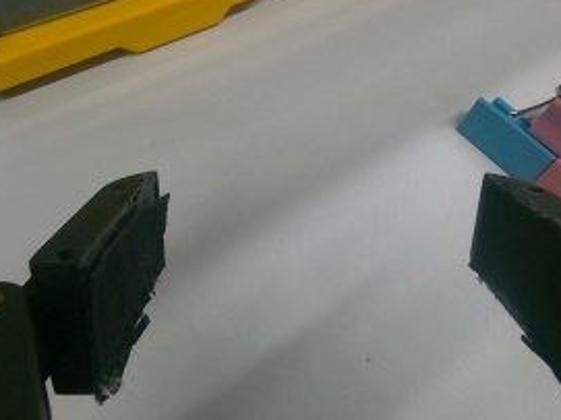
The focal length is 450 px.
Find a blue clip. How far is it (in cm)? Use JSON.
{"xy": [491, 127], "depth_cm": 20.1}
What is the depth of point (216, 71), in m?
0.230
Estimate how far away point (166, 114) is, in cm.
21.3
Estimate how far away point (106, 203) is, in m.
0.083
